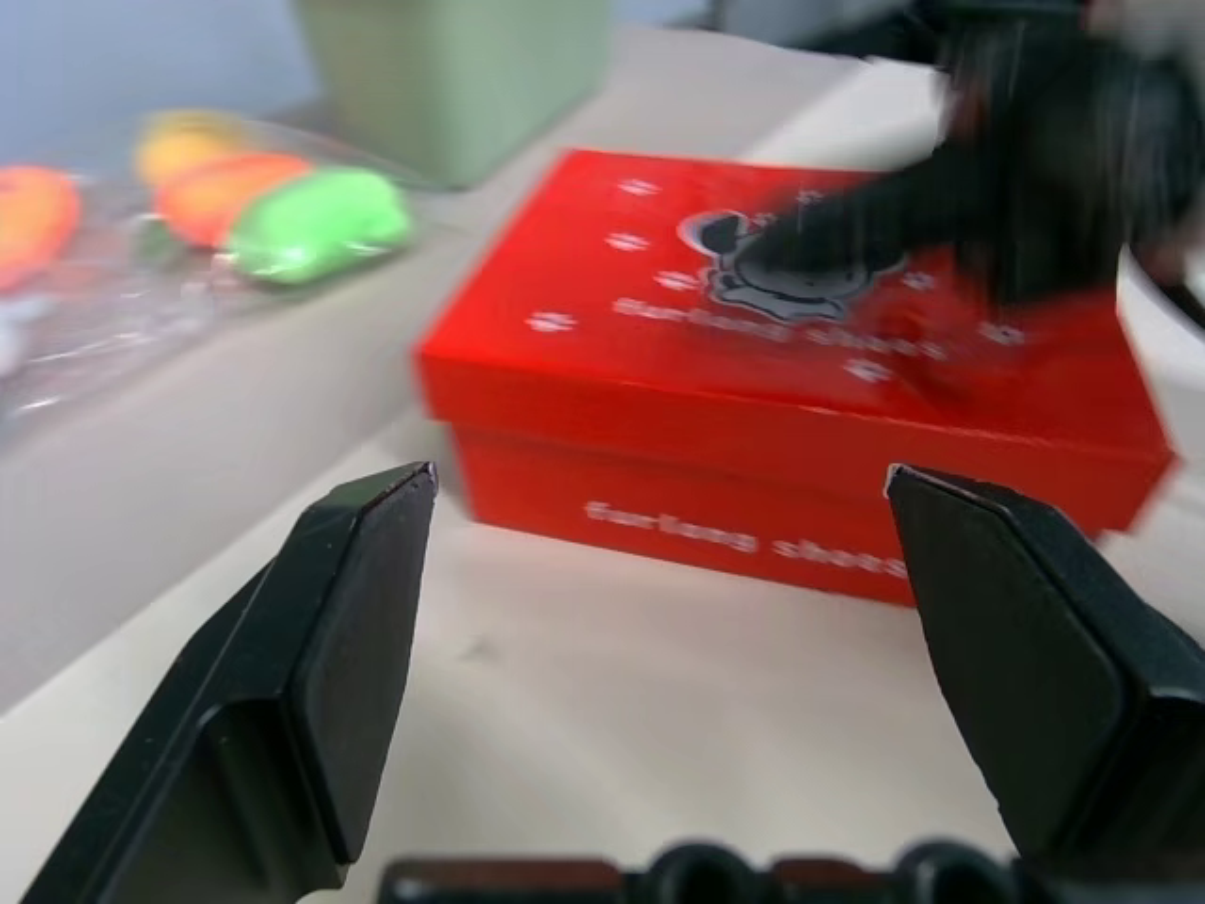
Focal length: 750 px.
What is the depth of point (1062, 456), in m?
0.171
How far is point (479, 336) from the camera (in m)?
0.207
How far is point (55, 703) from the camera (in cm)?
21.8
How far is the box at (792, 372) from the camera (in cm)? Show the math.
Real span ~ 18.6 cm
Opposite edges: (450, 307), (1167, 444)
Span in pixels = sqrt((1167 - 450)**2 + (444 - 307)**2) = 730 px
Depth = focal length * real span / span in pixels = 750 * 18.6 / 730 = 19.1 cm
